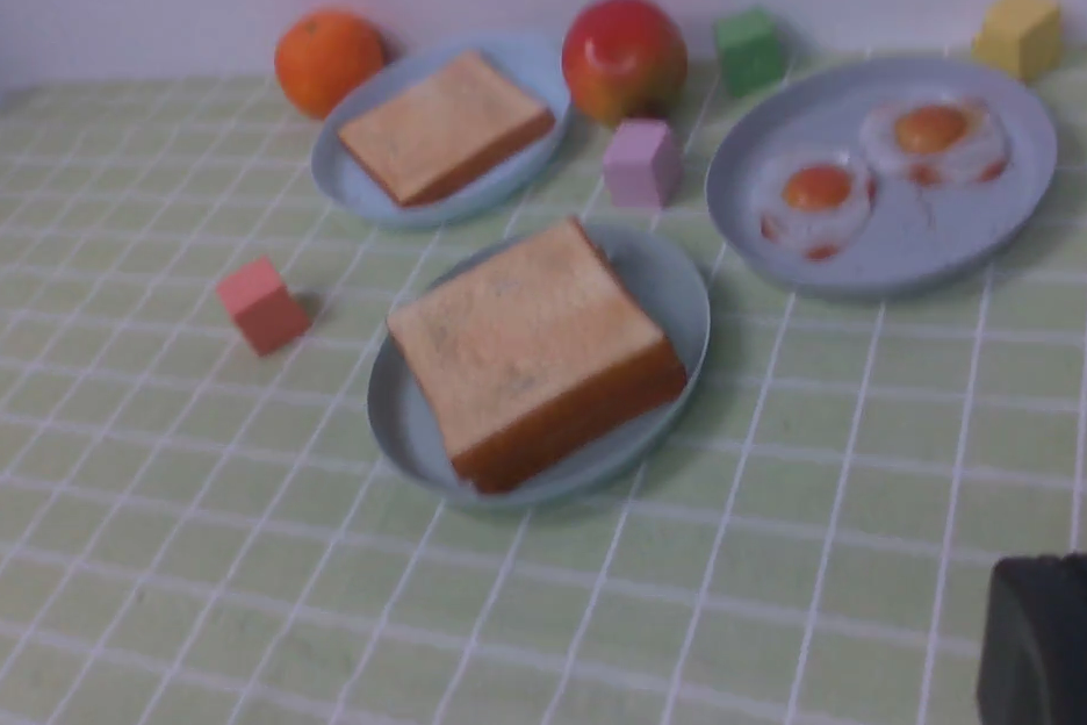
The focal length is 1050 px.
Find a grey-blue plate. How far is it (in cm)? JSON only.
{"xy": [929, 232], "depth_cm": 55.2}
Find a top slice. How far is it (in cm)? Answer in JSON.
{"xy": [460, 120], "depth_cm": 71.0}
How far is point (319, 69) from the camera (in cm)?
75.9
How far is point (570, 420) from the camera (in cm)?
50.4
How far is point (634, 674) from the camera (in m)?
0.439
